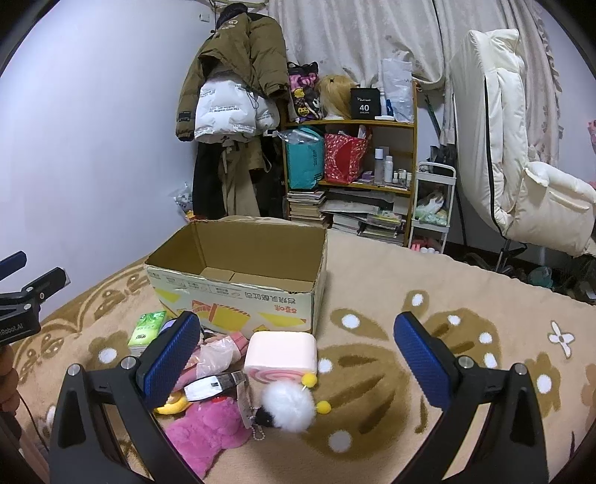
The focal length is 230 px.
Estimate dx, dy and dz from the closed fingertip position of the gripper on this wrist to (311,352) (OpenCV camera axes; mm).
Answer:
(14, 80, 107)

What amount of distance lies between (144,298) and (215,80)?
98.1cm

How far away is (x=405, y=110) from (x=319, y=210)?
2.279ft

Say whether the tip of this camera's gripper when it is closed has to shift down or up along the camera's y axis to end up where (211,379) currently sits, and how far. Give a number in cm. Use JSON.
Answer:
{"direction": "down", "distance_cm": 9.0}

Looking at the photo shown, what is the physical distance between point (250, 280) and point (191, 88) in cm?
105.5

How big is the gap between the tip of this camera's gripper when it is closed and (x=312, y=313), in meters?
0.122

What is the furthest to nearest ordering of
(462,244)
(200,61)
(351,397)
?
(462,244) → (200,61) → (351,397)

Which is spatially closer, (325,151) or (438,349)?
(438,349)

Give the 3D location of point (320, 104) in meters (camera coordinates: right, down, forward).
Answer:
(0.122, -0.761, 1.048)

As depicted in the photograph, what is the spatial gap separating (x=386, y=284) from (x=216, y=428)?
0.355 m

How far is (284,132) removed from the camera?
1.064 metres

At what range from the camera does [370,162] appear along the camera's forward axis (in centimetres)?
116.4

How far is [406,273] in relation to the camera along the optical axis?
16.62 inches

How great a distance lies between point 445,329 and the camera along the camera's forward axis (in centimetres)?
28.1

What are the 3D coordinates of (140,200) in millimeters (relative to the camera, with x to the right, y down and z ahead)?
(-889, -267, 1061)

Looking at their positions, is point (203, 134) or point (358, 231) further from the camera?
point (358, 231)

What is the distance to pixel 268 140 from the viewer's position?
49.79 inches

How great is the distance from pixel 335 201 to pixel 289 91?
62.7cm

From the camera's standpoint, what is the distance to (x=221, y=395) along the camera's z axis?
186mm

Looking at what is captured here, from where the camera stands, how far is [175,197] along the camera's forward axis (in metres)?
1.189

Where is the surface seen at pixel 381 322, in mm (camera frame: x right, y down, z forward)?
(127, 113, 318)

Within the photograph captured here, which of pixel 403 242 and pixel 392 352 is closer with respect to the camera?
pixel 392 352

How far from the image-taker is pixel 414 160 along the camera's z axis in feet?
2.904

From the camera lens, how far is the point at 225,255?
413 mm

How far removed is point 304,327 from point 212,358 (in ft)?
0.368

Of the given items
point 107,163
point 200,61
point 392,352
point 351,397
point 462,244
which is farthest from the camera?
point 462,244

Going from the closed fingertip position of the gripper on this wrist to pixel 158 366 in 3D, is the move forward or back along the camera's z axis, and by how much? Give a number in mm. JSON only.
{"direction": "back", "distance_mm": 69}
